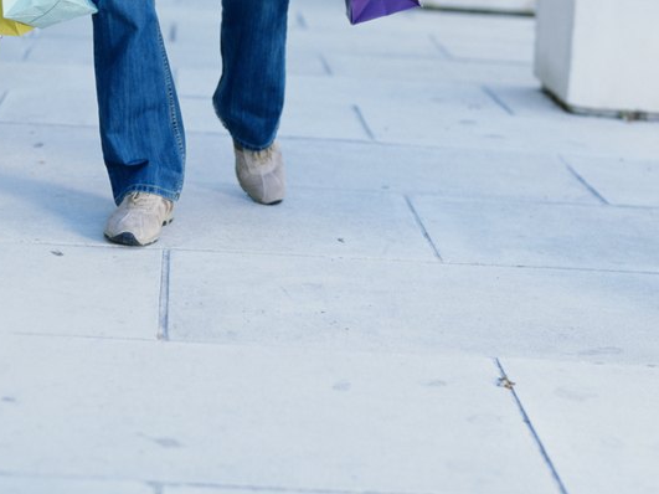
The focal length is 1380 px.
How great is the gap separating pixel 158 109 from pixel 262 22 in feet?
1.30

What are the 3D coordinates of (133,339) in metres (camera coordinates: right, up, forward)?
(-0.42, -0.20, 2.93)

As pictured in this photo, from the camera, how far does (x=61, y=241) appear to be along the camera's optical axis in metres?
3.55

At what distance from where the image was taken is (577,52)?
18.8 feet

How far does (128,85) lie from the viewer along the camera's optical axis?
3.49 meters

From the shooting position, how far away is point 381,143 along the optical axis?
16.4 feet

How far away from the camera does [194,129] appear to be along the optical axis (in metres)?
4.94

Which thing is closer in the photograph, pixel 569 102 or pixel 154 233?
pixel 154 233

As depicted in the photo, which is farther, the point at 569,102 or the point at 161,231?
the point at 569,102

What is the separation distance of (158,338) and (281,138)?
209 cm

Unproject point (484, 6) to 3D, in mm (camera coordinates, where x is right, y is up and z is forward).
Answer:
(1003, 1553, 8968)

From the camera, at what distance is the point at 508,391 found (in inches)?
112

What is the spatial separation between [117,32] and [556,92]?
2981 mm

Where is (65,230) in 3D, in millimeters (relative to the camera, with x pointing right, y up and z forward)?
(-697, 44, 3643)

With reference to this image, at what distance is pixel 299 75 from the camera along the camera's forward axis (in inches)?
245

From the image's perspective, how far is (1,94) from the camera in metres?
5.26

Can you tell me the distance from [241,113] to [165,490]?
1796 millimetres

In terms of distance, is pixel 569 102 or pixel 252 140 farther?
pixel 569 102

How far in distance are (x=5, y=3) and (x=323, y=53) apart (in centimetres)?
379

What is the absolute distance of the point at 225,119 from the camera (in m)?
3.95

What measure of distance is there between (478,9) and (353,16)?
557 cm
